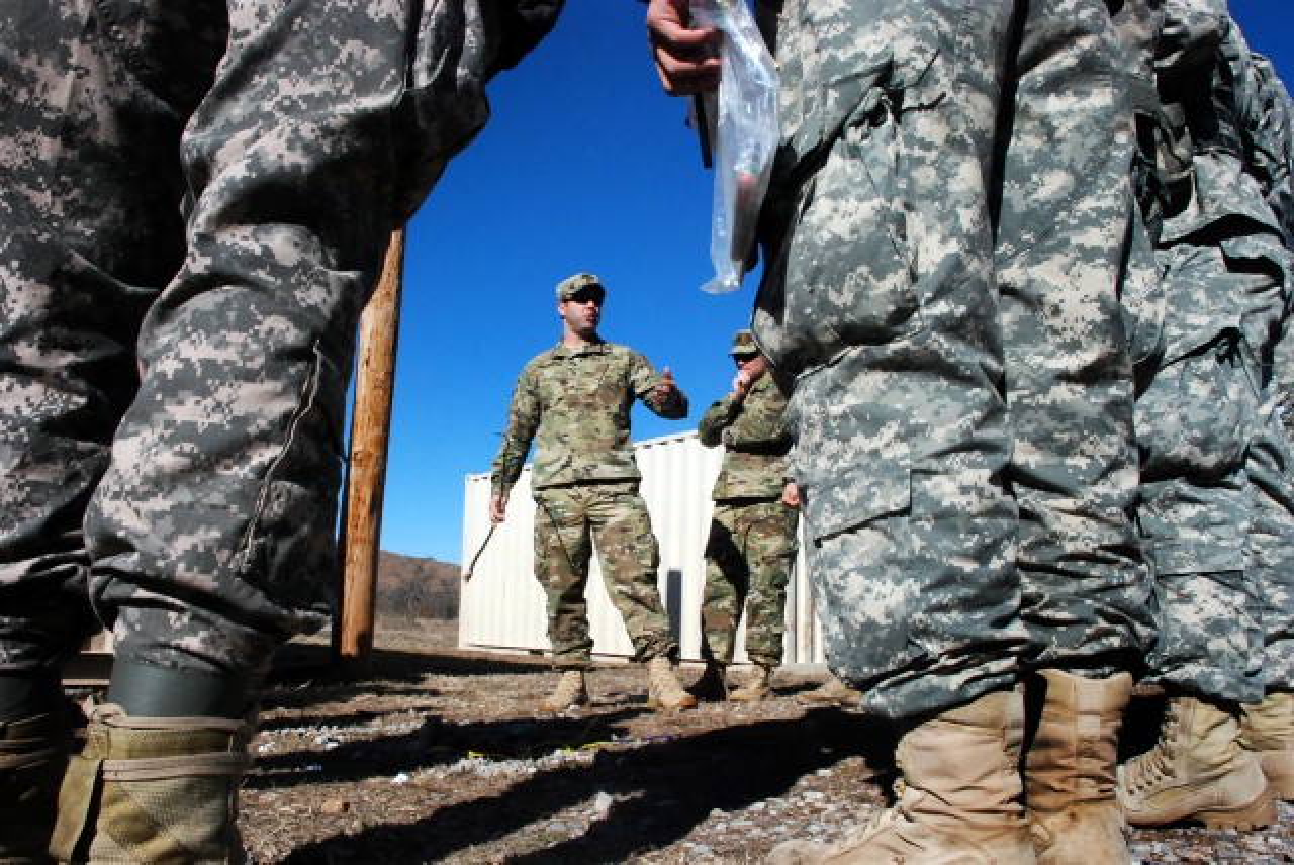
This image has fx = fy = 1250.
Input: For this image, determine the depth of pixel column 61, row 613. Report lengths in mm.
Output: 2192 millimeters
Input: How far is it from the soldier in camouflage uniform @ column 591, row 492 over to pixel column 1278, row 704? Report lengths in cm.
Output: 258.2 centimeters
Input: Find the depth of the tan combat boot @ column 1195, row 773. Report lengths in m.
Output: 2.731 meters
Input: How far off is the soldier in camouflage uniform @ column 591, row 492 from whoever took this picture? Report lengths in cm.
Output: 485.3 centimeters
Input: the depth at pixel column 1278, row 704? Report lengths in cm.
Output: 297.4 centimeters
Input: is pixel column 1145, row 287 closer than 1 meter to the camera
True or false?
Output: false
